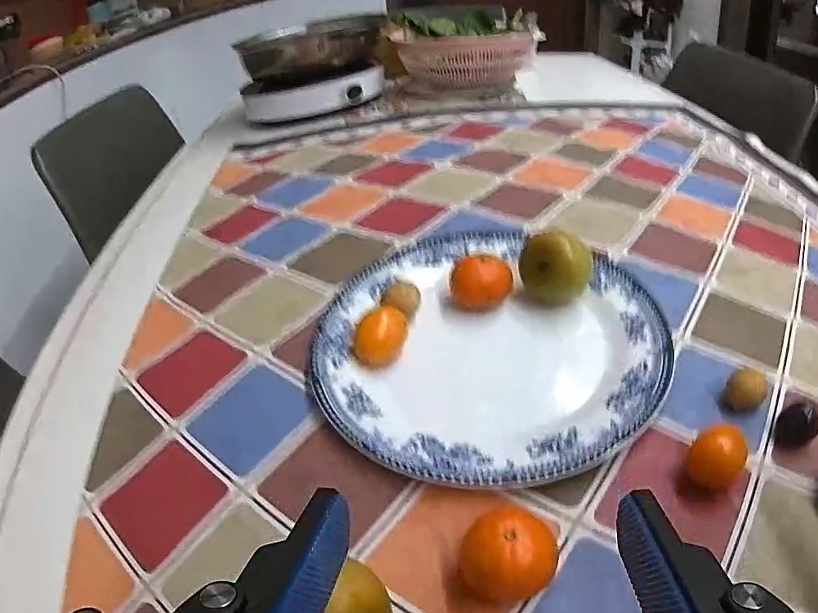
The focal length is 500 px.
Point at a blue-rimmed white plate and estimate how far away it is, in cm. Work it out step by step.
Position in the image: (489, 404)
Edges: (308, 356), (673, 356)
Apparent size = 673 − 308 = 365 px
Real size ≈ 21.5 cm
Depth = focal length × real size / apparent size = 500 × 21.5 / 365 = 29.5 cm
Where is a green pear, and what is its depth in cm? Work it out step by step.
Position in the image: (552, 266)
Edges: (556, 230), (556, 307)
Apparent size = 307 − 230 = 77 px
Real size ≈ 5.0 cm
Depth = focal length × real size / apparent size = 500 × 5.0 / 77 = 32.5 cm
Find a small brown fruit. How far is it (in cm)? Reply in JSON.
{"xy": [400, 299], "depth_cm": 30.9}
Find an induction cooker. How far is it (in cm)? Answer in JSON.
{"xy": [311, 90], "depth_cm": 63.3}
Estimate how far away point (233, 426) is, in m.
0.267
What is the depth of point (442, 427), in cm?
25.8
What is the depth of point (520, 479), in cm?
22.6
